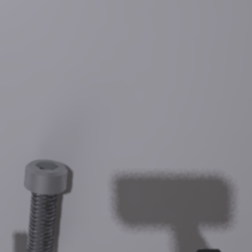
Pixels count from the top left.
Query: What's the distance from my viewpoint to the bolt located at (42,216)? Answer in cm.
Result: 22.3 cm
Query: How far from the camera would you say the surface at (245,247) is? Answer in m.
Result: 0.278 m
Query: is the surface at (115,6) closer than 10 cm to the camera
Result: No
